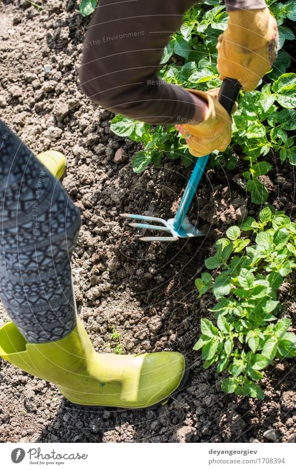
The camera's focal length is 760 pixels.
Question: Tell me if the green rubber boot at pixel (54, 162) is farther away than the yellow work glove at pixel (248, 46).
Answer: yes

Question: Find the distance between the hoe handle at pixel (202, 161) and the yellow work glove at pixel (248, 46). Answer in a sentence.
Answer: In the real scene, the hoe handle at pixel (202, 161) and the yellow work glove at pixel (248, 46) are separated by 28 centimeters, point to point.

Question: Say the depth of the garden hoe. Answer in a sentence.
Answer: The depth of the garden hoe is 163 centimeters.

Question: Could you work out the distance between the blue hoe shaft at pixel (190, 190) and the green rubber boot at pixel (54, 162)? Reply in plain English.
Answer: Straight-line distance, the blue hoe shaft at pixel (190, 190) to the green rubber boot at pixel (54, 162): 34 centimeters.

Question: Are the camera and the blue hoe shaft more than 70 centimeters apart?
Answer: yes

Question: Depth reading at the hoe handle at pixel (202, 161)? Answer in a sentence.
Answer: The estimated depth of the hoe handle at pixel (202, 161) from the camera is 163 centimeters.

Question: How much distance separates the camera from the black handle grip? Answer in a sentence.
Answer: The depth at the black handle grip is 153 centimeters.

Question: In this picture, how far from the camera is the spot at (209, 33)? Answer in a sentence.
Answer: In this image, the depth of the spot at (209, 33) is roughly 176 centimeters.

